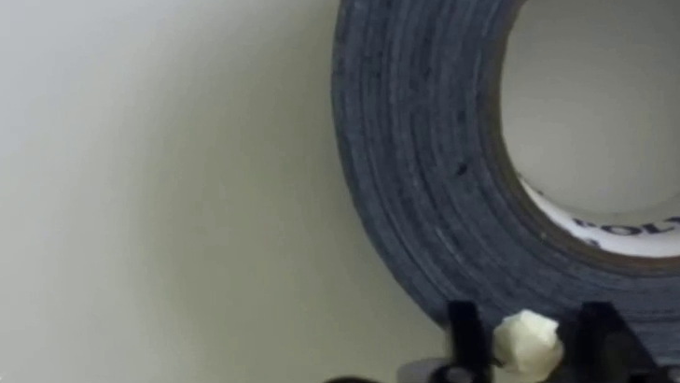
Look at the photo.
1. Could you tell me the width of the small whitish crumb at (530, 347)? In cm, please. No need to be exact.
2 centimetres.
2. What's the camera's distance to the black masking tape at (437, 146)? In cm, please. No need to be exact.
16 centimetres.
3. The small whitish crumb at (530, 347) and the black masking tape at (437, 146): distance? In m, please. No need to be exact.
0.05 metres.
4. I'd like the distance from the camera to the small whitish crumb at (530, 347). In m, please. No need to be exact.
0.16 metres.
